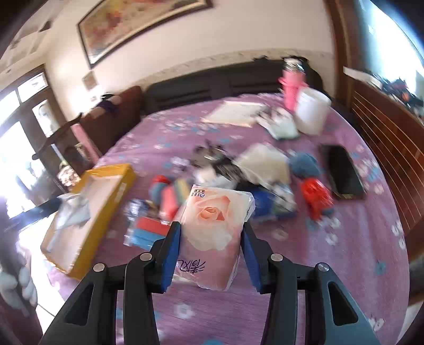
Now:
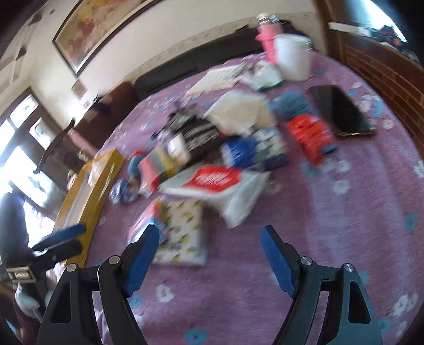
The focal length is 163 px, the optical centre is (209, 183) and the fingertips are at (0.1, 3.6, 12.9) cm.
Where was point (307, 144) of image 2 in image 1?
[312, 204]
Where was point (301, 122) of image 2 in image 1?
[311, 185]
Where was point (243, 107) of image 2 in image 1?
[268, 163]
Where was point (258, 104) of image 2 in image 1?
[281, 163]
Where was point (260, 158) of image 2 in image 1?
[275, 210]
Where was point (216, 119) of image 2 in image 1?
[244, 169]
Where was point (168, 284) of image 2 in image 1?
[188, 303]
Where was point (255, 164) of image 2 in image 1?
[271, 214]
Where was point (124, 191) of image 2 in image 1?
[140, 212]
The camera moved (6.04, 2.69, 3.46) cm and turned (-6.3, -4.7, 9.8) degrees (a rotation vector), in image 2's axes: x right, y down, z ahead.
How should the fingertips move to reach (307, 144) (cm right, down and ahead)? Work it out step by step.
Match in image 1: (312, 204)
Lens distortion: too large to triangulate
Depth by eye ≈ 15.5 cm
Right of the camera ≈ 10.9 cm
Down from the camera ≈ -4.3 cm
Offset = (right, down, depth) - fingertips = (10.9, -4.3, 15.5) - (0.1, 3.6, 12.9) = (10.8, -7.9, 2.6) cm
Between the fingers? no
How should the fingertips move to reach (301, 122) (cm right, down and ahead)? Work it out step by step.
Match in image 1: (311, 185)
Lens distortion: too large to triangulate
Depth by eye ≈ 16.3 cm
Right of the camera ≈ 11.0 cm
Down from the camera ≈ -7.2 cm
Offset = (right, down, depth) - fingertips = (11.0, -7.2, 16.3) - (0.1, 3.6, 12.9) = (10.9, -10.8, 3.4) cm
Between the fingers? no
